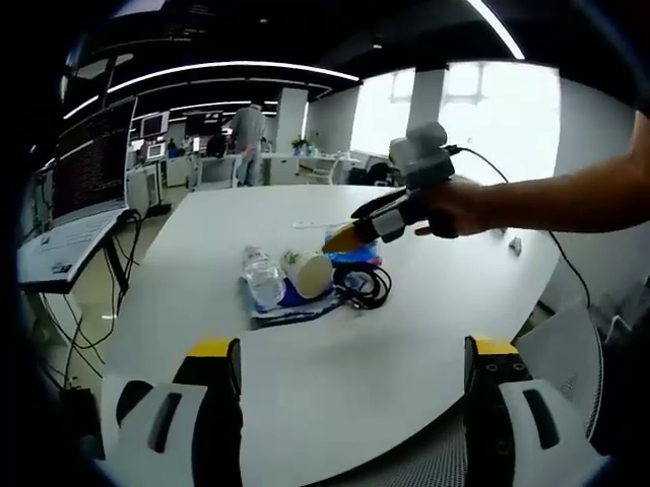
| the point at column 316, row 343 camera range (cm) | 27.8 |
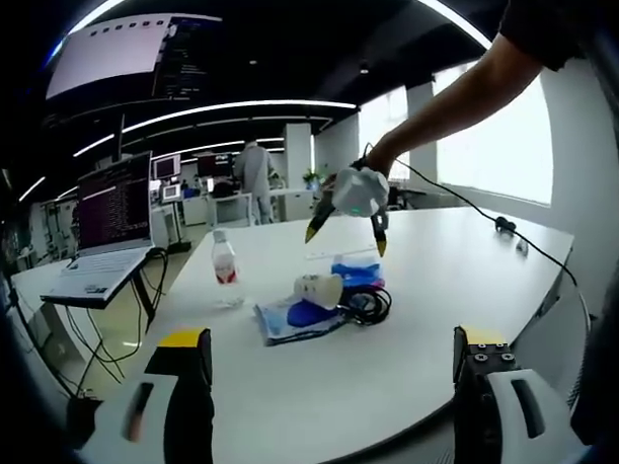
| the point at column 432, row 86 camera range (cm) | 221.6 |
